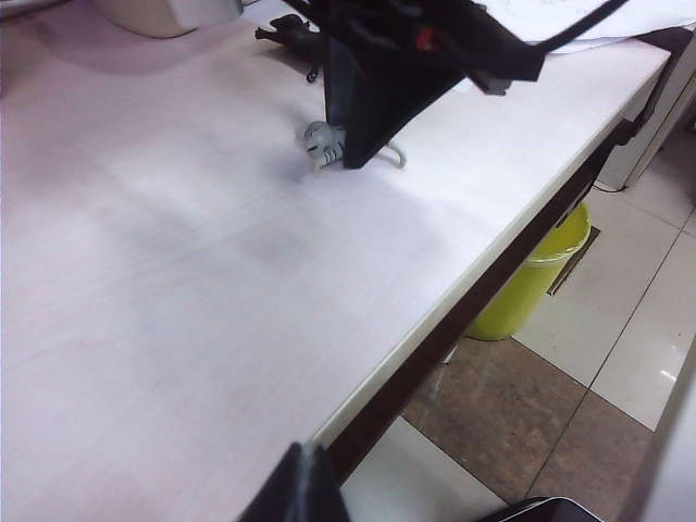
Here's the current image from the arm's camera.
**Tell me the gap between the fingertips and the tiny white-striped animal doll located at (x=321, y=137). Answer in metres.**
Roughly 0.182 m

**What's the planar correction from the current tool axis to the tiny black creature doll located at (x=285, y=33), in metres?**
0.039 m to the left, 0.054 m up

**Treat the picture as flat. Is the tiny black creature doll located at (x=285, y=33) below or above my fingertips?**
Above

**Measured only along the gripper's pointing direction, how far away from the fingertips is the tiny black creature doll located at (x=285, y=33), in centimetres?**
Roughly 28.2 cm

